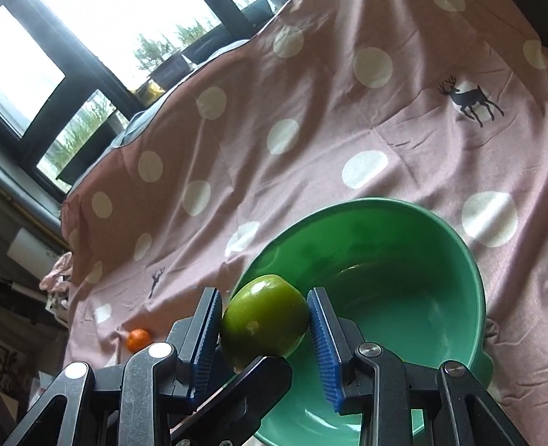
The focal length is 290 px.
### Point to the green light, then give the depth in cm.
I don't see any green light in this image.

### Where in the image can you see a green apple?
[265, 316]

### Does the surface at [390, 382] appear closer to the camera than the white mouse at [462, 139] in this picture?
I'd need a view that shows the white mouse, and this one doesn't.

